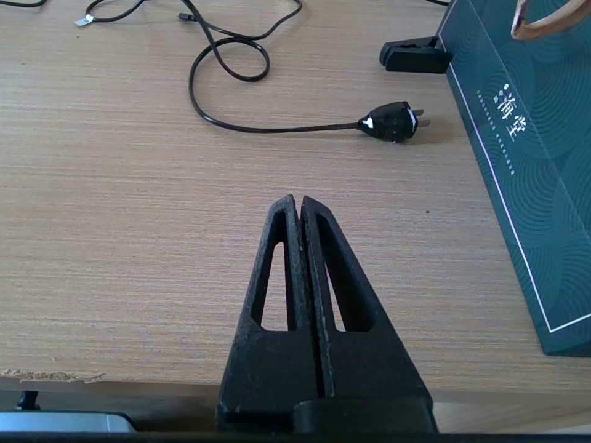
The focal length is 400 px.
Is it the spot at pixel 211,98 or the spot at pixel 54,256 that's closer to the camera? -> The spot at pixel 54,256
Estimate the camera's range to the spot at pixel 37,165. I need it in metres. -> 0.304 meters
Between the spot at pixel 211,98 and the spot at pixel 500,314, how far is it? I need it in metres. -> 0.291 meters
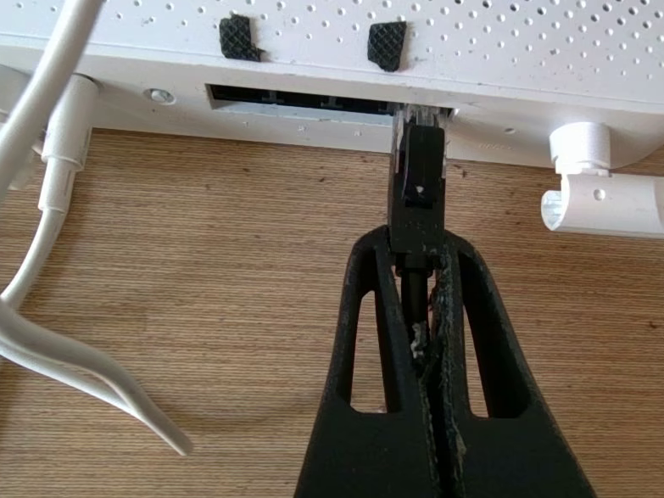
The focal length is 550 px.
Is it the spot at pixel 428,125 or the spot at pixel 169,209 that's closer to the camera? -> The spot at pixel 428,125
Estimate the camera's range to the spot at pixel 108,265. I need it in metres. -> 0.138 meters
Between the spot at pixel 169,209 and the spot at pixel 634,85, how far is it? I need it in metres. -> 0.114 meters
